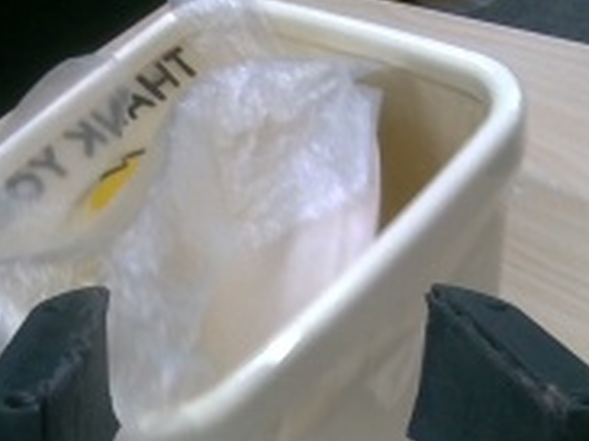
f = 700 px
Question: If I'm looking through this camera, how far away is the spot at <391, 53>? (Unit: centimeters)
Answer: 24.4 centimeters

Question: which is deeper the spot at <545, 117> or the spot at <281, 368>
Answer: The spot at <545, 117>

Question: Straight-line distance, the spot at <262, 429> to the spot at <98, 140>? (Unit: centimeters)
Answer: 16.0 centimeters

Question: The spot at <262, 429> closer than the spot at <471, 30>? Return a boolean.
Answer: True

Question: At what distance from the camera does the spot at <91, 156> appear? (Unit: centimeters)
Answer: 28.4 centimeters

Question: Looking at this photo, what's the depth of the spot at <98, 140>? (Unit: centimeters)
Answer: 28.4 centimeters

